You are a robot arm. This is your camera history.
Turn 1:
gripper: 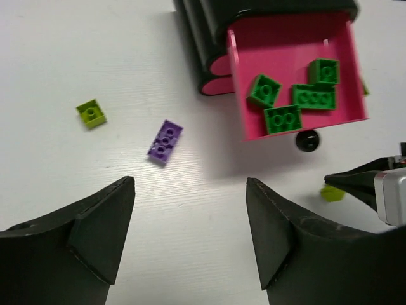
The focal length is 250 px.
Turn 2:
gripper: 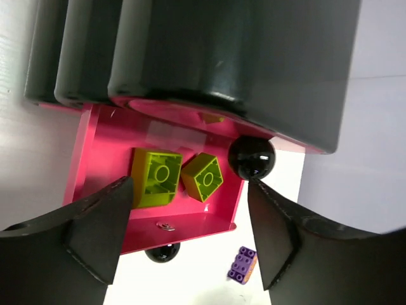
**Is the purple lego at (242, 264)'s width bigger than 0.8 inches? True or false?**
True.

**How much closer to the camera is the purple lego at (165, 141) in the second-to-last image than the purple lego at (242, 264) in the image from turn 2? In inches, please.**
2.6 inches.

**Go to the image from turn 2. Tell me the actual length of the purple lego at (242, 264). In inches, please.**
About 2.4 inches.

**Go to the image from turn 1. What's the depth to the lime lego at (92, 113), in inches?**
About 15.1 inches.

